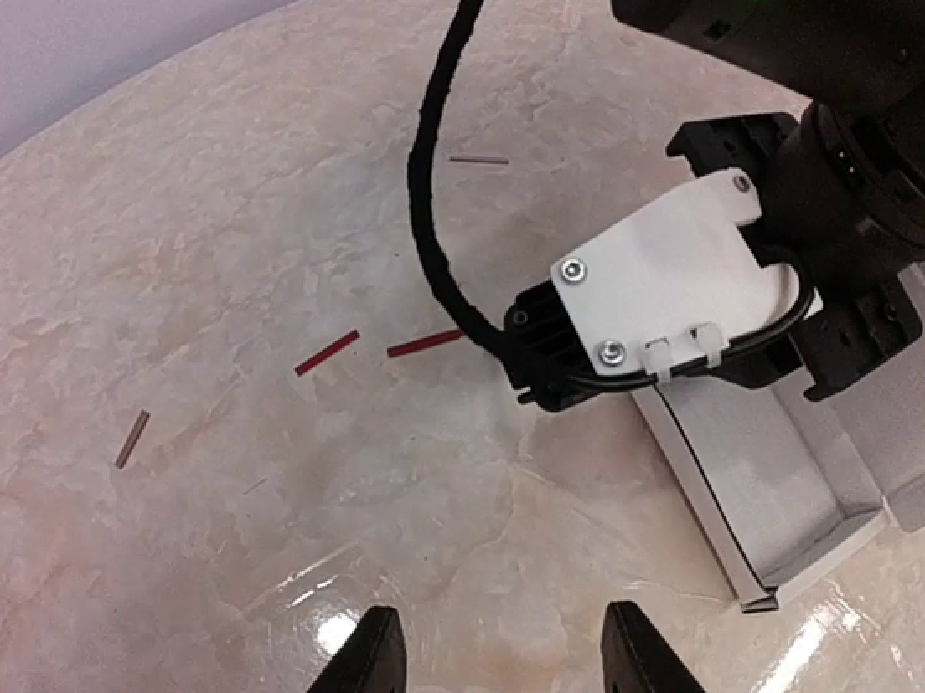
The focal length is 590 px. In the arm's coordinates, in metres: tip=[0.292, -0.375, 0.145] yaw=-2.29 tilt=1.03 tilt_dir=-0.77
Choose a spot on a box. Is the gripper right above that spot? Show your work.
Box: pixel (791, 481)
Spot straight below the gripper: (473, 656)
Gap right in the picture ≈ 0.149 m
Gap up in the picture ≈ 0.068 m
Picture right, in the arm's axes = (cos(yaw), sin(yaw)) = (cos(-2.29), sin(-2.29)) = (-0.659, -0.752)
Picture up, in the arm's axes = (-sin(yaw), cos(yaw)) = (0.752, -0.659)
Move = gap right * picture right + gap up * picture up = 0.149 * (-0.659, -0.752) + 0.068 * (0.752, -0.659) = (-0.047, -0.157) m
Target = tip + move = (0.292, -0.375) + (-0.047, -0.157) = (0.245, -0.532) m
Distance to move = sqrt((-0.047)^2 + (-0.157)^2) = 0.164 m
Lined up (within 0.02 m)? 0.164 >= 0.02, so no
